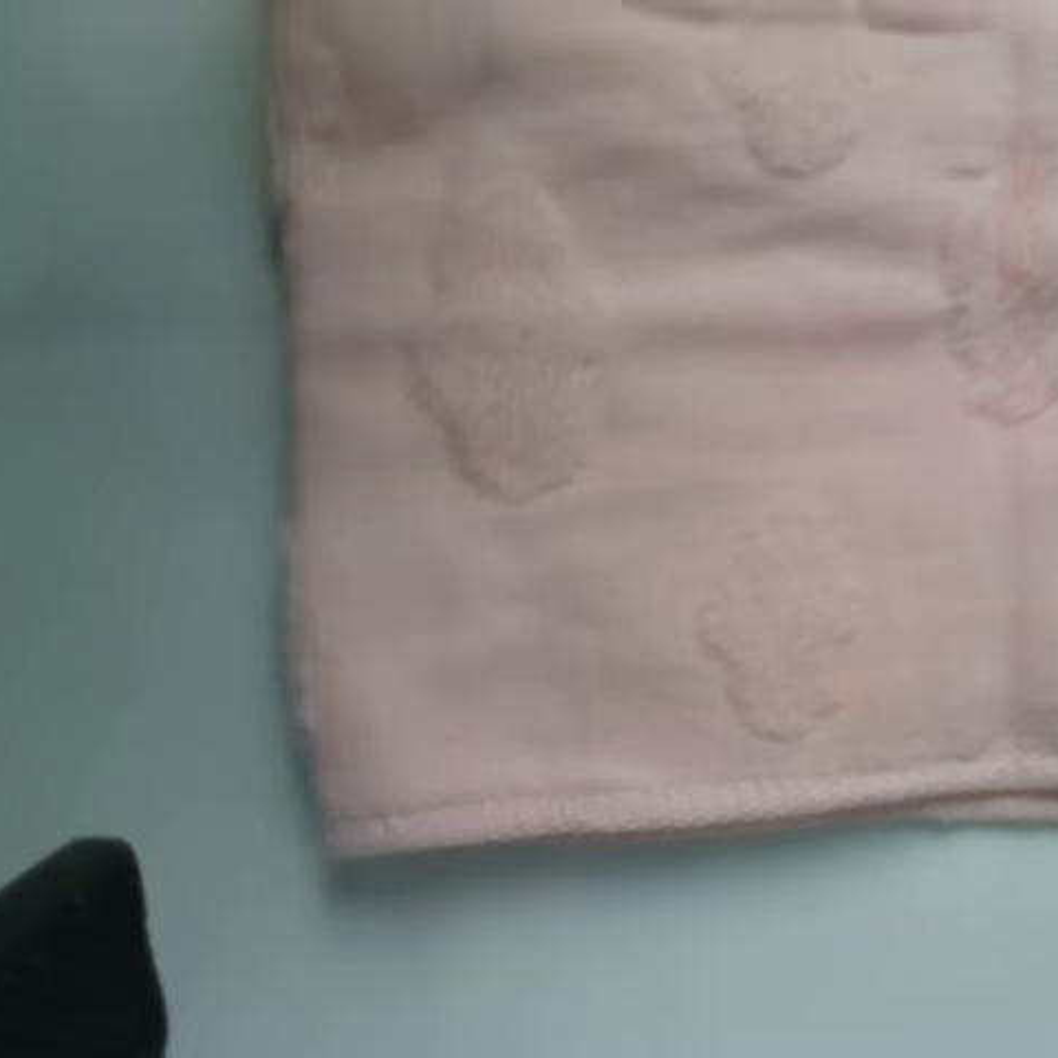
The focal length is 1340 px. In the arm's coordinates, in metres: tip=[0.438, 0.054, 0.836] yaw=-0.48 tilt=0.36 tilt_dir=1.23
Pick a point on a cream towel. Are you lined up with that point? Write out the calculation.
Cream towel: pixel (810, 386)
Where the gripper would land: (650, 691)
Gap right in the picture ~ 0.026 m
Gap up in the picture ~ 0.050 m
Picture right, in the arm's axes = (cos(yaw), sin(yaw)) = (cos(-0.48), sin(-0.48)) = (0.887, -0.462)
Picture up, in the arm's axes = (-sin(yaw), cos(yaw)) = (0.462, 0.887)
Move = gap right * picture right + gap up * picture up = 0.026 * (0.887, -0.462) + 0.050 * (0.462, 0.887) = (0.046, 0.032) m
Target = tip + move = (0.438, 0.054) + (0.046, 0.032) = (0.484, 0.086) m
Distance to move = sqrt(0.046**2 + 0.032**2) = 0.056 m
Lined up (within 0.02 m)? 0.056 >= 0.02, so no
